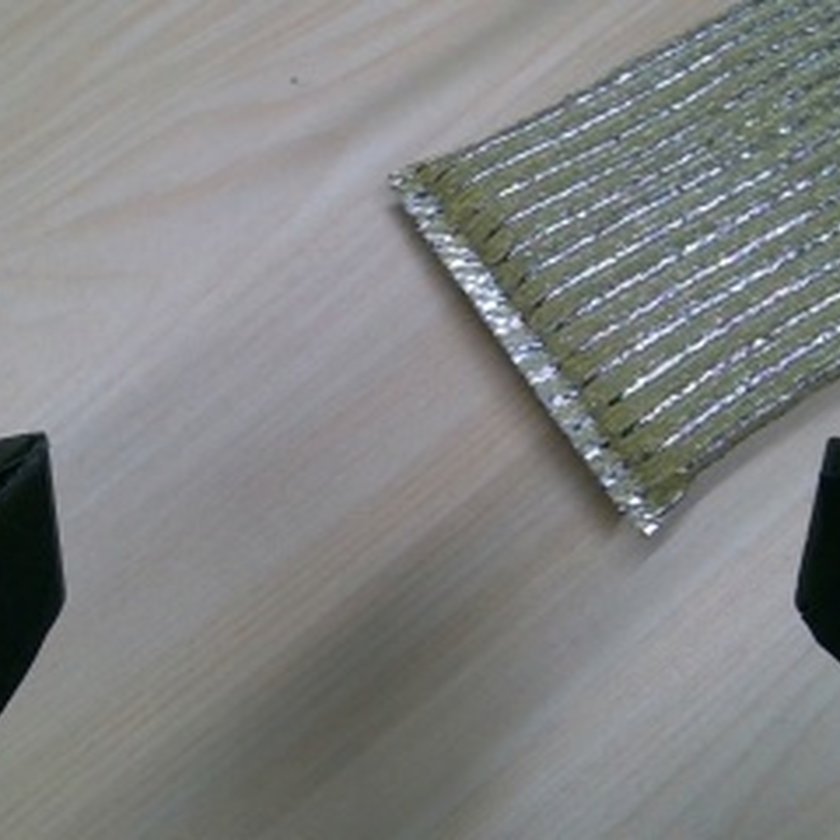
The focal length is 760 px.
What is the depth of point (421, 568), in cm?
16.1
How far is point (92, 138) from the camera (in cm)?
18.7
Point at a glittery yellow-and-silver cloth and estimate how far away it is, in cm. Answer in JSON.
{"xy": [719, 225], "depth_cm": 17.8}
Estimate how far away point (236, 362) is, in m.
0.172
